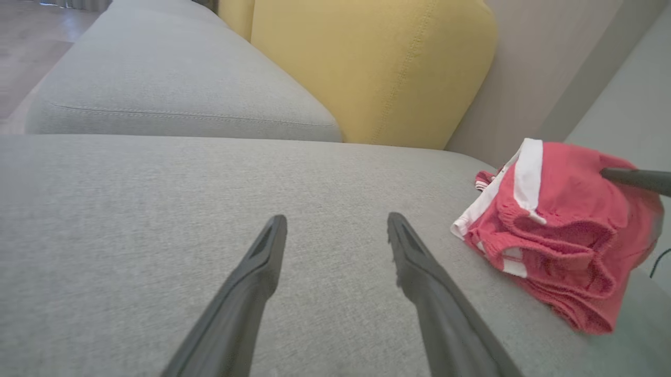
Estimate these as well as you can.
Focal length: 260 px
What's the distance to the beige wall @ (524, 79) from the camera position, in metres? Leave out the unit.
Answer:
0.602
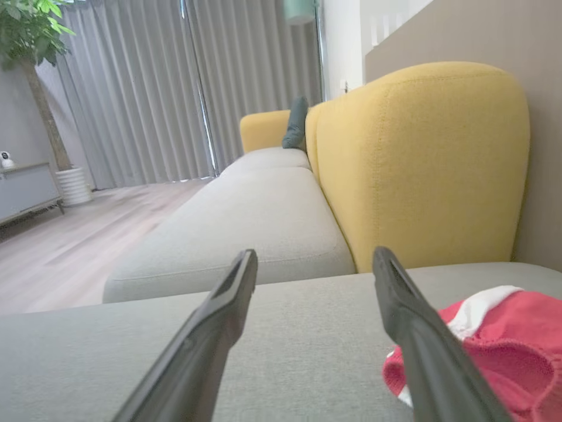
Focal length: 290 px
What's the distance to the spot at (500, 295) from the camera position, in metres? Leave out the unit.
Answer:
0.222
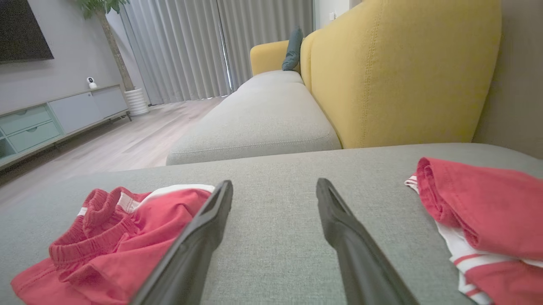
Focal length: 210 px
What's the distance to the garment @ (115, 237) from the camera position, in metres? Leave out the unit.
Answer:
0.195
